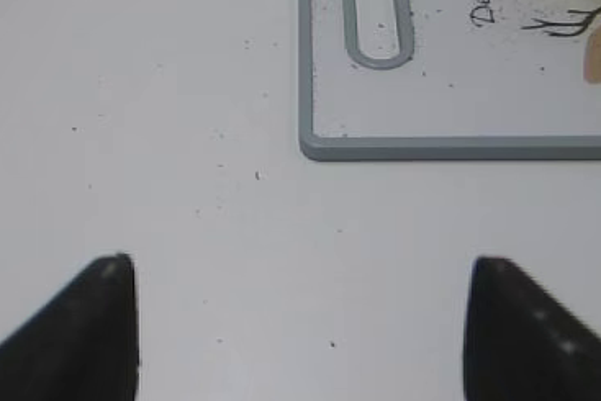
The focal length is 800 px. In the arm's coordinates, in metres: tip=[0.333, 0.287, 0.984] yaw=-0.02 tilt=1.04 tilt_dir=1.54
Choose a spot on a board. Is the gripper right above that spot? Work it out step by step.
Board: at (415, 105)
Where the gripper would land: below the picture
Offset right in the picture ≈ 0.070 m
Offset up in the picture ≈ 0.222 m
Picture right, in the arm's axes = (cos(yaw), sin(yaw)) = (cos(-0.02), sin(-0.02)) = (1.000, -0.020)
Picture up, in the arm's axes = (-sin(yaw), cos(yaw)) = (0.020, 1.000)
Move = offset right × picture right + offset up × picture up = 0.070 × (1.000, -0.020) + 0.222 × (0.020, 1.000) = (0.074, 0.221) m
Goal = tip + move = (0.333, 0.287) + (0.074, 0.221) = (0.407, 0.508) m
Distance to move = √(0.074² + 0.221²) = 0.233 m
Lined up (within 0.02 m)? 0.233 ≥ 0.02, so no
